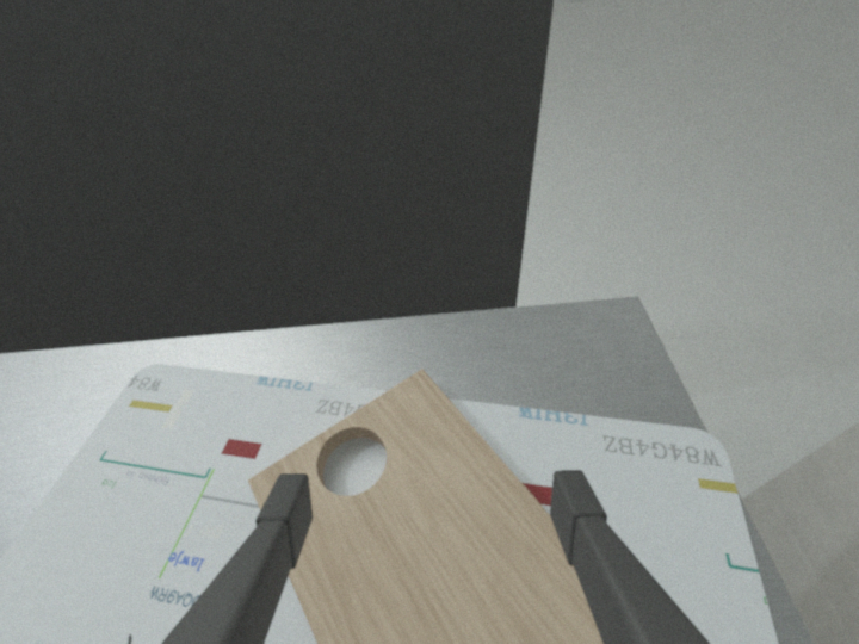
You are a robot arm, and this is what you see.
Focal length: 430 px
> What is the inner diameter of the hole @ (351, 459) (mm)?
37
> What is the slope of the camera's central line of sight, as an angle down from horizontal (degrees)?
50
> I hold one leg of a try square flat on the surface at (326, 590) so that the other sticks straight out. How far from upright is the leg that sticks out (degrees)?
0
